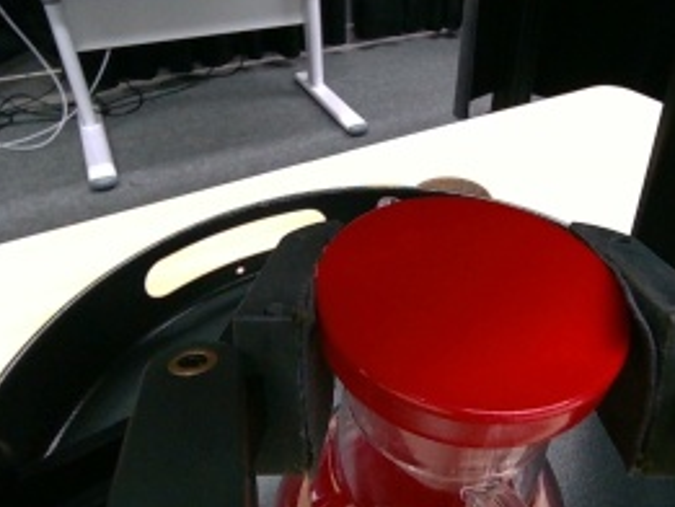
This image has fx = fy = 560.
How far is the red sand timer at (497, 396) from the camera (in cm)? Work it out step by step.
Real size ≈ 3.3 cm
Edge pixels: (333, 365), (587, 413)
Apparent size = √((587 - 333)² + (413 - 365)²) = 258 px
Depth = focal length × real size / apparent size = 560 × 3.3 / 258 = 7.2 cm
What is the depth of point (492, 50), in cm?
137.4
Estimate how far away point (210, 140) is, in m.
1.726
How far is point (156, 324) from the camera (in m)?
0.248
